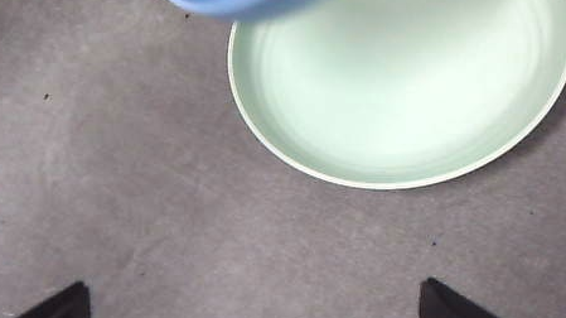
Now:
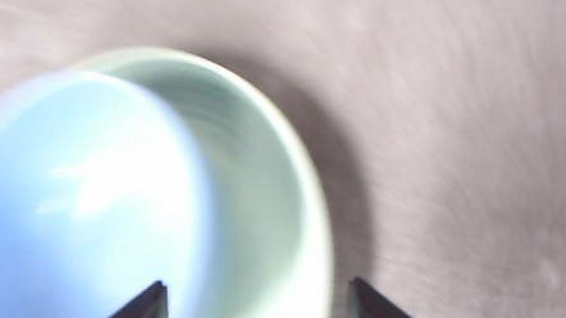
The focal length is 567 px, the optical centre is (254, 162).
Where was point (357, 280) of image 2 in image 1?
on the gripper
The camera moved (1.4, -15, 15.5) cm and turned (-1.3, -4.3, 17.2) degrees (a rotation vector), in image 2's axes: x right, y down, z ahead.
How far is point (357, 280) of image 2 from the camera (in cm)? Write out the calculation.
Match in image 1: it moves with the camera, so can't triangulate
Estimated depth ~ 12.2 cm
